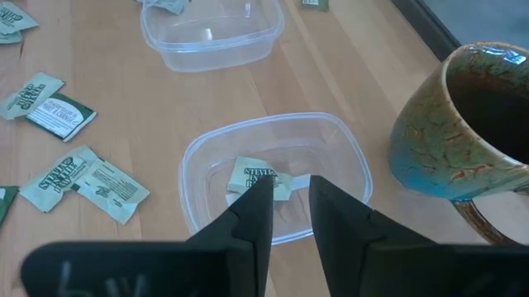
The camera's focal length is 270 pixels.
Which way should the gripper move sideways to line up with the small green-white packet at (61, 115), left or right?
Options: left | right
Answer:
left
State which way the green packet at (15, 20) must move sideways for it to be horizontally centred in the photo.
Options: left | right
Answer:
right
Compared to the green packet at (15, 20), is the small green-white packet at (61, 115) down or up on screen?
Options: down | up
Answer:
down
